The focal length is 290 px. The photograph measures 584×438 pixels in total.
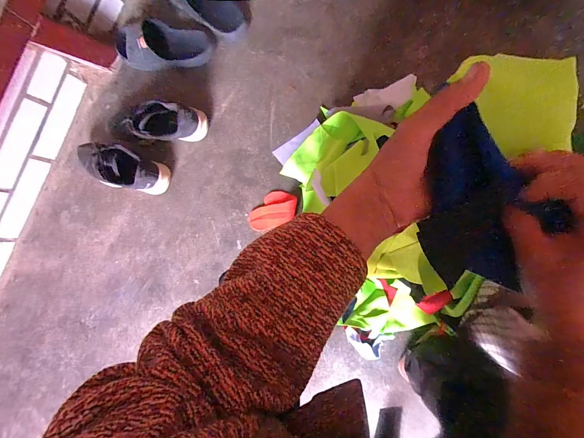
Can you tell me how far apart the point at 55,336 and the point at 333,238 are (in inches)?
37.18

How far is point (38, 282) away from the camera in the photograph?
826 mm

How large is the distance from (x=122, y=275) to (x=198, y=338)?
707mm

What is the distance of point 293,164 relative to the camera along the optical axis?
0.736 metres

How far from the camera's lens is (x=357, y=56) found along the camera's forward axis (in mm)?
731

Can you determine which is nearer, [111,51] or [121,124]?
[121,124]

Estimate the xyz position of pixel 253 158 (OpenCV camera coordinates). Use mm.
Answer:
(-100, -156, 755)

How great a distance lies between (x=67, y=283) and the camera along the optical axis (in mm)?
825

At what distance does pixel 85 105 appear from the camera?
32.79 inches

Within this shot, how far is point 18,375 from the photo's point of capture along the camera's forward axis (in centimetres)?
82.3

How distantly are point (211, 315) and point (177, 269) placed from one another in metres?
0.599

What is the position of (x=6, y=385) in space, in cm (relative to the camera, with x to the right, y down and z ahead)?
(-78.6, 45.9, 82.0)

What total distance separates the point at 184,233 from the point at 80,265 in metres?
0.315

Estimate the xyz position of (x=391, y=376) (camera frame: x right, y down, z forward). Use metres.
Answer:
(0.233, 0.369, 0.688)

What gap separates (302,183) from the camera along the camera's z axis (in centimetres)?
72.3

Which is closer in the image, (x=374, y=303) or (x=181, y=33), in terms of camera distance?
(x=374, y=303)

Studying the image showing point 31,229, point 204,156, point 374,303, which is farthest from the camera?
point 31,229

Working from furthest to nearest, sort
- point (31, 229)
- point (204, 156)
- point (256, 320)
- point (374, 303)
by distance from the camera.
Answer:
point (31, 229) → point (204, 156) → point (374, 303) → point (256, 320)

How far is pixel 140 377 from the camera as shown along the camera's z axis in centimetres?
19.7

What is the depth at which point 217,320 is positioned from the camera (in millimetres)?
225

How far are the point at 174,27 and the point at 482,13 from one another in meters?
0.745

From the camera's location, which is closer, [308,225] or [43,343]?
[308,225]

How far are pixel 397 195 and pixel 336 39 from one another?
2.168ft
